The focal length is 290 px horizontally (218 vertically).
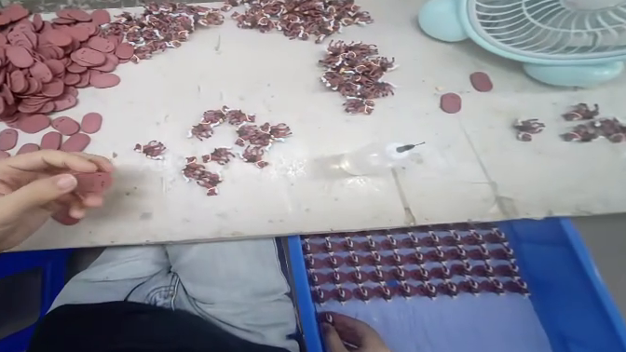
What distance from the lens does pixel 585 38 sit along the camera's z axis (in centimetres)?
34.4

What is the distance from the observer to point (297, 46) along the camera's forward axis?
13.99 inches

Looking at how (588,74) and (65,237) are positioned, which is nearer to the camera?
(65,237)

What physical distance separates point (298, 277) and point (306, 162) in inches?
9.86

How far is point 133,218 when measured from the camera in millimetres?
290

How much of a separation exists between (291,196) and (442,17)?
1.098ft

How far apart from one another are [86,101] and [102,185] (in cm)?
18.2

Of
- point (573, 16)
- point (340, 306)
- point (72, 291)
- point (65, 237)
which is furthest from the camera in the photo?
point (340, 306)

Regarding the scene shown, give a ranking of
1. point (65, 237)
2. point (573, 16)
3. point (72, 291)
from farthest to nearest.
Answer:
point (72, 291), point (573, 16), point (65, 237)

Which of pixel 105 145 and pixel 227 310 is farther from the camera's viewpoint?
pixel 227 310

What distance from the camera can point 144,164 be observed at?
297mm

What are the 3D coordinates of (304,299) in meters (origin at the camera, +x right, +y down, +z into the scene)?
(-0.019, 0.227, 0.463)

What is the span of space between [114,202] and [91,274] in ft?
0.647

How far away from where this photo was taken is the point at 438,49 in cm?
39.7

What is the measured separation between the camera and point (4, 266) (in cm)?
70.5

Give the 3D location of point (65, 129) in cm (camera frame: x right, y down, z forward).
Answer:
(-28.6, -6.8, 27.6)

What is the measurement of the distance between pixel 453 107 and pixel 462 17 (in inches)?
5.36

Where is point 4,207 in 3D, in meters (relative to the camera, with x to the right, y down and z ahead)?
(-0.213, 0.033, 0.163)

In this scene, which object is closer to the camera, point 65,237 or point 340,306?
point 65,237

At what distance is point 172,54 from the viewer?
31.6 cm

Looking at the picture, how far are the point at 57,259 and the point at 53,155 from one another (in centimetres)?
86.1

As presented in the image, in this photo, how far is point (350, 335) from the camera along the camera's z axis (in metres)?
0.508

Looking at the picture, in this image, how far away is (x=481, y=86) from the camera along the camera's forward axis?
407mm
